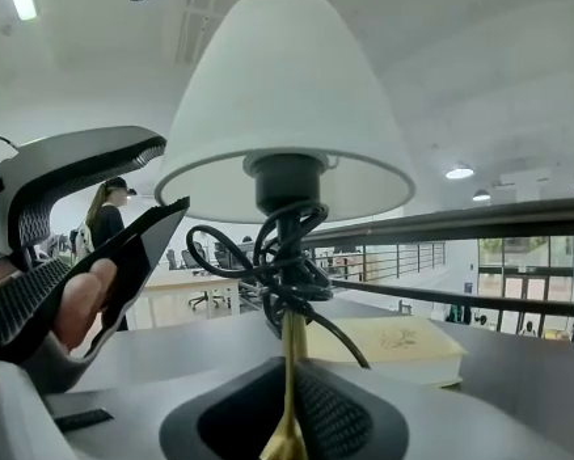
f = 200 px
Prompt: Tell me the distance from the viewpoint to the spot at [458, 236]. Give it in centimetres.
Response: Estimated at 39.9 centimetres.

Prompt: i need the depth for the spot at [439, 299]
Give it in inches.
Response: 17.5 inches from the camera.

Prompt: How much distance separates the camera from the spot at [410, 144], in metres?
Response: Estimated at 3.587 metres.

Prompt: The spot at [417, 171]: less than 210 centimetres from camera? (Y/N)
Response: N

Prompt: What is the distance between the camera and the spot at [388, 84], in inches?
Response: Somewhere near 97.2 inches.

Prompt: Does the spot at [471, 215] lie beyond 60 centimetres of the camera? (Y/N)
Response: N

